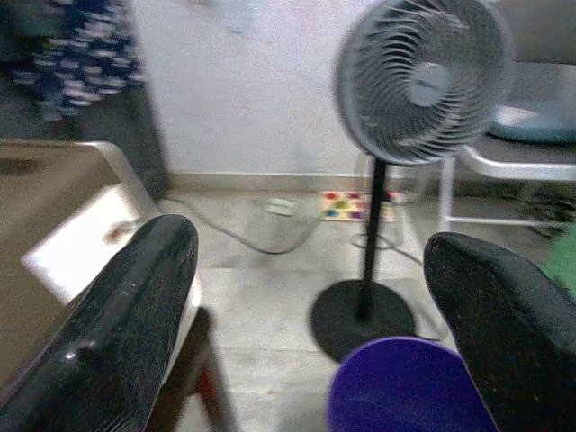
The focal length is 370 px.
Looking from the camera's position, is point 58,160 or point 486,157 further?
point 486,157

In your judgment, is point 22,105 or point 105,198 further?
point 22,105

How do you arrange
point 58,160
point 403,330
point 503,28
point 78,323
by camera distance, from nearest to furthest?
point 78,323
point 58,160
point 503,28
point 403,330

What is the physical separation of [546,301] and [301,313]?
100.2 centimetres

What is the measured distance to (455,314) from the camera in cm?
8.7

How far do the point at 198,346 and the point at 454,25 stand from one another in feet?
1.895

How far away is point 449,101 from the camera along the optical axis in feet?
1.934

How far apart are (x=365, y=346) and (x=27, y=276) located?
0.518 m

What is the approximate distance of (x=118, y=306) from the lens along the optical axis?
0.061 metres

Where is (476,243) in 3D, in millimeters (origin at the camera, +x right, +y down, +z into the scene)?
(43, 6, 85)

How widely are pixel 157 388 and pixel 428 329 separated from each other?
39.71 inches

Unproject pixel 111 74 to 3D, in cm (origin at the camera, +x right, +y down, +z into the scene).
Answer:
(-53.8, -42.8, 108.9)

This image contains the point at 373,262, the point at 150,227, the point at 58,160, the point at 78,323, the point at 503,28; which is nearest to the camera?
the point at 78,323

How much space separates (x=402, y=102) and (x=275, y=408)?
2.290ft

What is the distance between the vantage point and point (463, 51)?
0.559 meters

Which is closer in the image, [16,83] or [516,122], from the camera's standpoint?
[16,83]

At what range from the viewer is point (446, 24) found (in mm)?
546

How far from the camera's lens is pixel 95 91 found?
3.382ft

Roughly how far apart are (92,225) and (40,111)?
2.603 feet

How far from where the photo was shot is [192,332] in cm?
43.5

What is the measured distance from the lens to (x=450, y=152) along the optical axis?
60.0cm

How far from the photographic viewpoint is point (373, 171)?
2.253 feet

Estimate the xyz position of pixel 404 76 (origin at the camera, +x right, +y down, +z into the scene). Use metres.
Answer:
(0.179, -0.222, 0.572)
